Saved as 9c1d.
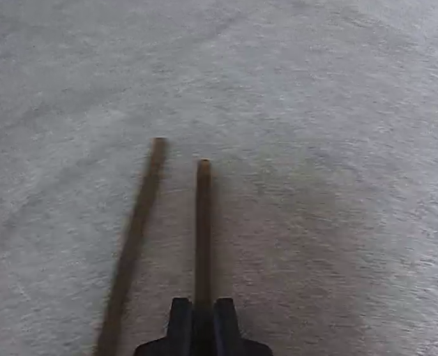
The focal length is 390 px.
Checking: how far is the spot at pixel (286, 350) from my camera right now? 4.5 inches
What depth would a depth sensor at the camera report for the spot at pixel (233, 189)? 5.9 inches
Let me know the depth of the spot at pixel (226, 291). 5.0 inches
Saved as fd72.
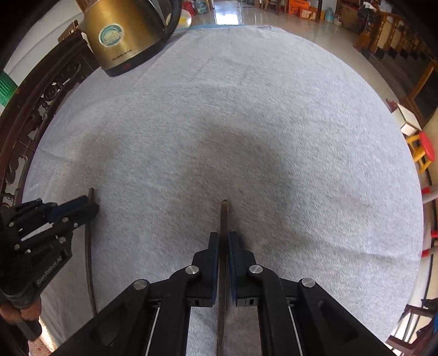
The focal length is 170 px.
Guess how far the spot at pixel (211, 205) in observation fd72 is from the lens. 5.2 inches
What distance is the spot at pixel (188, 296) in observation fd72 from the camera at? 2.4 inches
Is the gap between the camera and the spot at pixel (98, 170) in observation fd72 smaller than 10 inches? yes
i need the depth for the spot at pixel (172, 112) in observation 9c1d 6.8 inches
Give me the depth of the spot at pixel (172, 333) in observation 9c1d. 3.8 inches
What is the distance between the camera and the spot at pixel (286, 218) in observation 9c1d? 5.6 inches
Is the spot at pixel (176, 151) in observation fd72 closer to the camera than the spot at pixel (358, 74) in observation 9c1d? yes
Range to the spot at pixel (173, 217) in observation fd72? 5.3 inches
